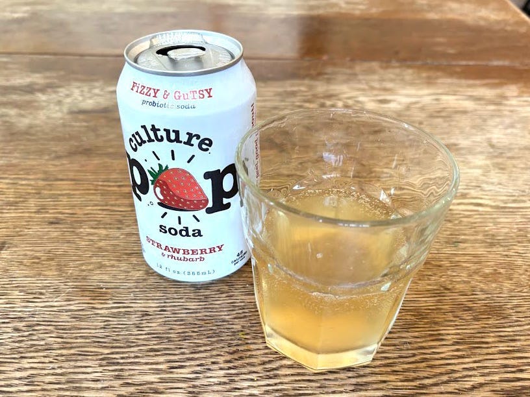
Q: How long does the white soda can at (186, 149) measure from end to end? (in inches)
A: Approx. 4 inches
Q: how long is the can rim at (208, 34) actually, not in the image
(in inches)
A: Approx. 2 inches
Q: What's the depth of the can rim at (208, 34) in this frame? (in inches)
A: Approx. 14 inches
